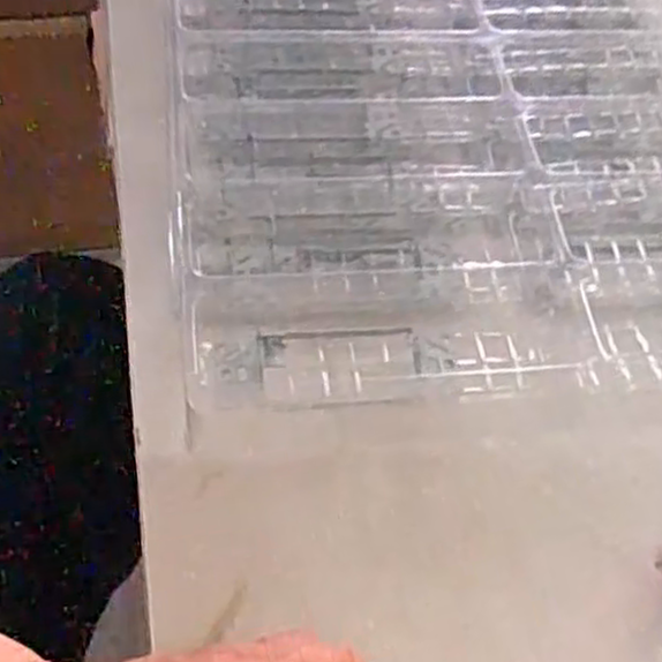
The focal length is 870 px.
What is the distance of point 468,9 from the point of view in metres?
0.50

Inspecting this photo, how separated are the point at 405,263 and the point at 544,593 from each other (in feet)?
0.52

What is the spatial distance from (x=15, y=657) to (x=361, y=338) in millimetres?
188

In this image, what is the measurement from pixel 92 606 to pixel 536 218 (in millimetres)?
296

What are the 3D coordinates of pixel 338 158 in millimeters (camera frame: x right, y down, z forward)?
(4, -89, 444)

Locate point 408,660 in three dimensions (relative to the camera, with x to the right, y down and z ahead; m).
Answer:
(0.031, 0.132, 0.353)

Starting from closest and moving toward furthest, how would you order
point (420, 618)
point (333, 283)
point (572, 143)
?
1. point (420, 618)
2. point (333, 283)
3. point (572, 143)

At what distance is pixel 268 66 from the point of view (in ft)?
1.53

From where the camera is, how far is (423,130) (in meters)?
0.46

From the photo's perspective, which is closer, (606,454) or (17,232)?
(17,232)

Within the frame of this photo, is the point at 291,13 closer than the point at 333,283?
No

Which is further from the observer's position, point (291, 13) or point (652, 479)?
point (291, 13)

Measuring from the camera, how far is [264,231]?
1.362ft

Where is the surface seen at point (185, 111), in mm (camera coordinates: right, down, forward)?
(-73, -110, 428)

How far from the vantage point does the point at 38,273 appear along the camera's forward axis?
15.01 inches

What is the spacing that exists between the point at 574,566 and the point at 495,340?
104 mm

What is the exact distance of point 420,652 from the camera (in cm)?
35.5

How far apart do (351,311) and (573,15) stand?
0.25 m

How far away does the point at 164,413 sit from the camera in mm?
389

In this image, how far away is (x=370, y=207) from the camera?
1.369 ft

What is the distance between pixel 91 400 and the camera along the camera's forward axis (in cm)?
42.0

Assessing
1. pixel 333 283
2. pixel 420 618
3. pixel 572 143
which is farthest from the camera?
pixel 572 143

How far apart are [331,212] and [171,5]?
16.7 cm
